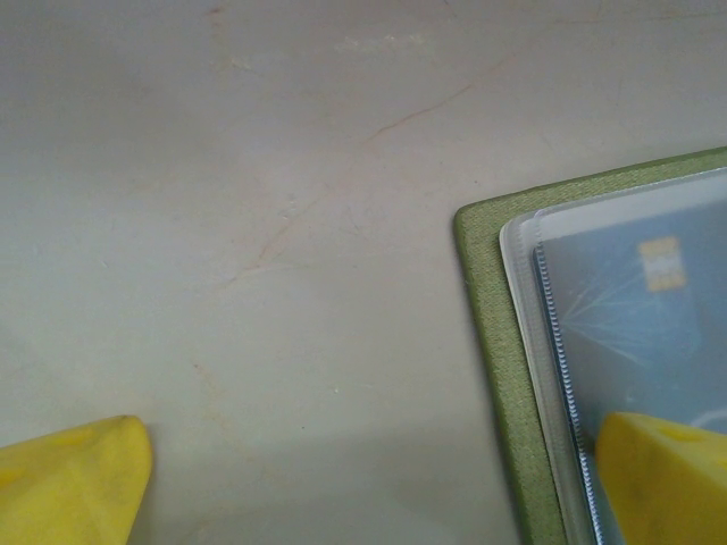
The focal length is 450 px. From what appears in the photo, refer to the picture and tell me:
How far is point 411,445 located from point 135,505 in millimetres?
59

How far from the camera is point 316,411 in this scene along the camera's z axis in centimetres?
9.9

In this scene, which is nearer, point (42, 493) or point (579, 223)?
point (42, 493)

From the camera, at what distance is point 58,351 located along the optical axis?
9.4 cm

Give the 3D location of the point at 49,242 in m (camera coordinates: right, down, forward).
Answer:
(-0.067, -0.006, 0.095)

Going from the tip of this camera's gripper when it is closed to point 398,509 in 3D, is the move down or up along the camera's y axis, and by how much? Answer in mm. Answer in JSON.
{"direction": "down", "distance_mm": 19}

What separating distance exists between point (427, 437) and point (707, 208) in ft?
0.282

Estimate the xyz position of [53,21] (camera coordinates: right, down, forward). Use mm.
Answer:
(-67, -54, 95)

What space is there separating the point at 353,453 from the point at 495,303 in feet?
0.152

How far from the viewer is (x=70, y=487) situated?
7.3 cm

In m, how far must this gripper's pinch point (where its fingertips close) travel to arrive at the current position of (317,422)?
0.013

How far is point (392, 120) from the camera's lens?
101 millimetres

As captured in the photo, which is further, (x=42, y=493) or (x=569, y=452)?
(x=569, y=452)

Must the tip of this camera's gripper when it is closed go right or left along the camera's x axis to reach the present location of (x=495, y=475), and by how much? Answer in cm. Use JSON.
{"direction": "right", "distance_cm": 2.9}

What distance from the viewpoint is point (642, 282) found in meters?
0.104

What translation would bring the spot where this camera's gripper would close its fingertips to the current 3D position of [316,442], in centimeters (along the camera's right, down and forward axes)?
(-1.2, 0.3, 0.5)

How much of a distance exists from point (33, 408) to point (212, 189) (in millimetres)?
60

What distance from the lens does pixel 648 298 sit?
104 millimetres

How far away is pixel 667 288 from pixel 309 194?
87 millimetres

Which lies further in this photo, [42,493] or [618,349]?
[618,349]

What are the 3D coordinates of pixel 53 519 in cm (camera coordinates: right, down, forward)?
(-4.8, 3.9, 6.9)

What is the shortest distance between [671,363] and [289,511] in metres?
0.094

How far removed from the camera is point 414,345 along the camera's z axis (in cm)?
10.0

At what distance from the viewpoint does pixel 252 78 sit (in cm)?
9.8

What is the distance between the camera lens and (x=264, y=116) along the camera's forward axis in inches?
3.87
